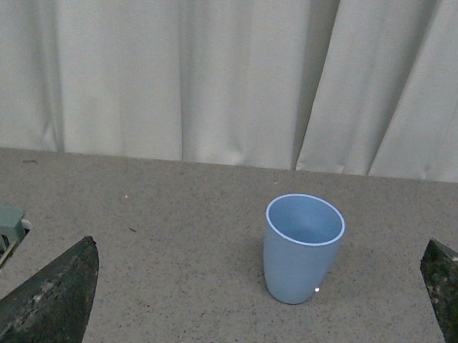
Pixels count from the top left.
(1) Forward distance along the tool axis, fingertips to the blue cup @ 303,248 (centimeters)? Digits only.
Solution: 19.9
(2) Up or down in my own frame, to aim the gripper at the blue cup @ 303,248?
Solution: down
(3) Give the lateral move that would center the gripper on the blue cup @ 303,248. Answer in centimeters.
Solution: right 6.6
